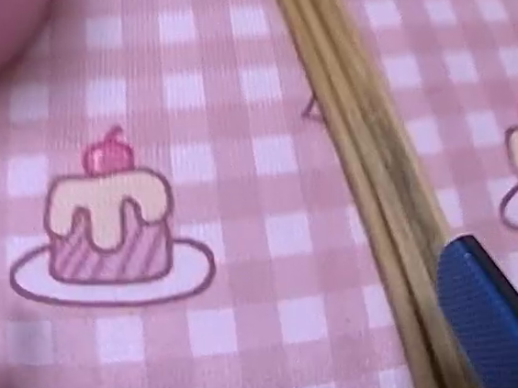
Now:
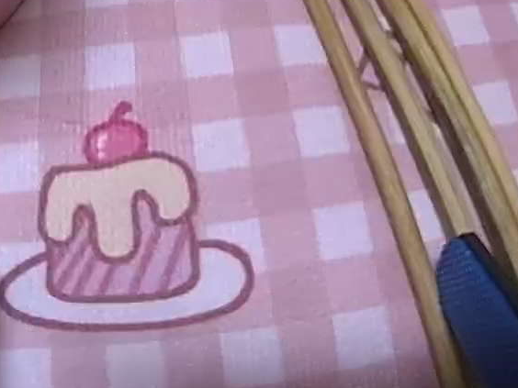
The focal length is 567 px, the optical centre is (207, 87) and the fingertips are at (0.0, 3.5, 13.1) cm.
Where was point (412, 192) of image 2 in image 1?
[347, 206]
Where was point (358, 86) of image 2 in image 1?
[307, 119]
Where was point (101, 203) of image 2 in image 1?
[96, 206]
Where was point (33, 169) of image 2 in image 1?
[41, 177]
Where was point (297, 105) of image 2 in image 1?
[255, 132]
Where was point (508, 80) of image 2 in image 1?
[435, 117]
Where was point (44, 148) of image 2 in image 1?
[50, 160]
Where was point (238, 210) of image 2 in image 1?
[205, 214]
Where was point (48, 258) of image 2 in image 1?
[51, 248]
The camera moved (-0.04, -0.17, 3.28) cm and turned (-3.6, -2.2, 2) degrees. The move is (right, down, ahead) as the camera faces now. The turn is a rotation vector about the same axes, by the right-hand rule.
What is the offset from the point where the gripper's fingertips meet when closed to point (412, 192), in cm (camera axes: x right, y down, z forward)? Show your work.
Match in image 1: (347, 206)
Lens distortion: too large to triangulate
Estimated depth ≈ 12.3 cm
Right of the camera ≈ 4.7 cm
Down from the camera ≈ 2.4 cm
From the fingertips = (right, down, depth) - fingertips = (4.7, 2.4, 12.3) - (0.0, 3.5, 13.1) = (4.7, -1.1, -0.8) cm
Is that point where the fingertips would close? maybe
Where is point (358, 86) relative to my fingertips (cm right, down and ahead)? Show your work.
Match in image 1: (307, 119)
Lens distortion: too large to triangulate
Estimated depth ≈ 13.4 cm
Right of the camera = (x - centre x) · depth / focal length = (358 - 207) · 13.4 / 567 = 3.6 cm
Down from the camera = (y - centre y) · depth / focal length = (86 - 87) · 13.4 / 567 = 0.0 cm
From the fingertips = (right, down, depth) - fingertips = (3.6, 0.0, 13.4) - (0.0, 3.5, 13.1) = (3.6, -3.5, 0.3) cm
Is that point where the fingertips would close? no
